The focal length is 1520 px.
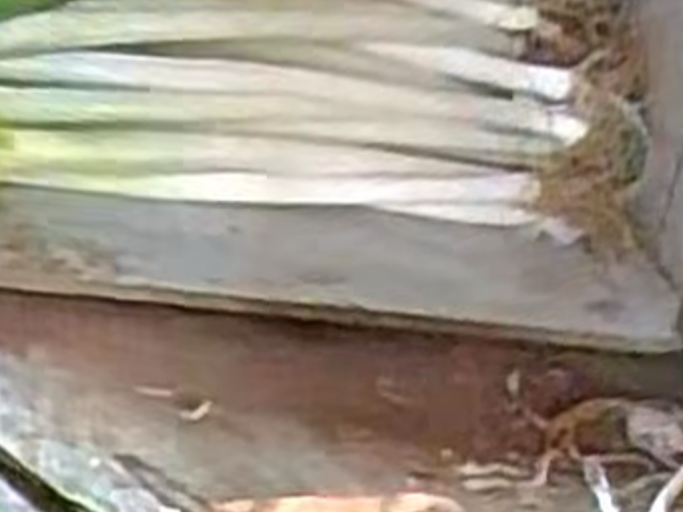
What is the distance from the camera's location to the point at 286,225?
1.00m

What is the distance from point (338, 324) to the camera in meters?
0.90

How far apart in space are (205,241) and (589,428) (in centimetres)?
26.1

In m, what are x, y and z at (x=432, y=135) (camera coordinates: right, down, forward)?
(0.064, -0.084, 1.066)

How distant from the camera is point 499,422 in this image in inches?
35.08

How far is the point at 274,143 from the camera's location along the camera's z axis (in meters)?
1.01

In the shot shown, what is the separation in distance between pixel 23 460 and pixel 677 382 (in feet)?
1.34

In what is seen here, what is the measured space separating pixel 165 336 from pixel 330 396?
0.10 metres

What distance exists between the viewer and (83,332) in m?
0.85

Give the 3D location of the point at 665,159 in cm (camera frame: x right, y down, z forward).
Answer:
(22.5, -6.6, 106.0)

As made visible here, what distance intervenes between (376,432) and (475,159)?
0.957 ft

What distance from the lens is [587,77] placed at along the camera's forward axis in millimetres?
1111

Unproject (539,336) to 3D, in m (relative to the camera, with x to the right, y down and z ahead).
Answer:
(0.123, 0.050, 0.945)

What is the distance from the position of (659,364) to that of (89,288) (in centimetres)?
35.5

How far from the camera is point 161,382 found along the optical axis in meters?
0.84

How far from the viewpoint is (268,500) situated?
0.76 meters

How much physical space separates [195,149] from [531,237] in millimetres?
243

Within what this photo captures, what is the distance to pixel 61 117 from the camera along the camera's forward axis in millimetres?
958
